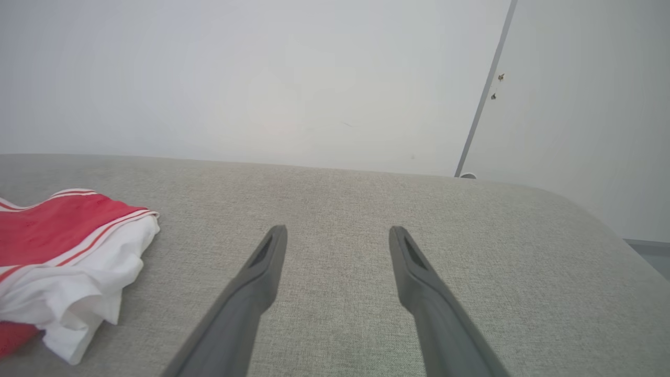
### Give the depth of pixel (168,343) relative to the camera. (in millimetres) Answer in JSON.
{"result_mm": 163}

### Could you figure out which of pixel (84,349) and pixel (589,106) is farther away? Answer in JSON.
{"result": "pixel (589,106)"}

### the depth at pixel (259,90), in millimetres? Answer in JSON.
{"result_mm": 498}

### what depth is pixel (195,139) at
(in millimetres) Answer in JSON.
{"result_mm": 555}

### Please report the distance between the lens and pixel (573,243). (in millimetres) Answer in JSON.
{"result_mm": 269}

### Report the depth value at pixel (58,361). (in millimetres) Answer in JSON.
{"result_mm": 150}

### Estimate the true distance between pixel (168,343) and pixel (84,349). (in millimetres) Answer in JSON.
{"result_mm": 45}

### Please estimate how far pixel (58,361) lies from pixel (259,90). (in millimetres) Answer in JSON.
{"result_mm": 456}

